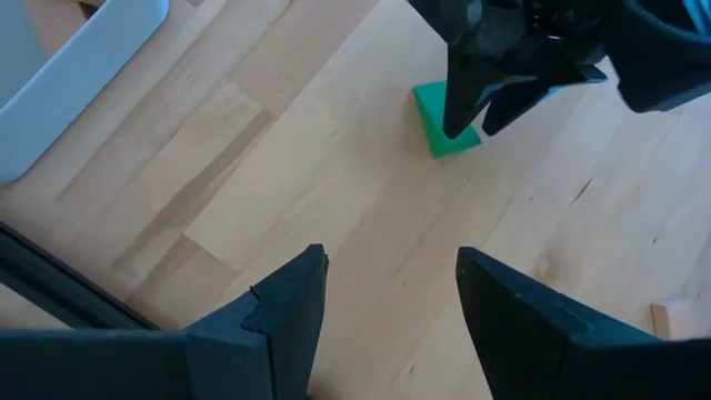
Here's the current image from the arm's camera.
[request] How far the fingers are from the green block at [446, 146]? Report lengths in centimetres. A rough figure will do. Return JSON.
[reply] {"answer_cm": 19}
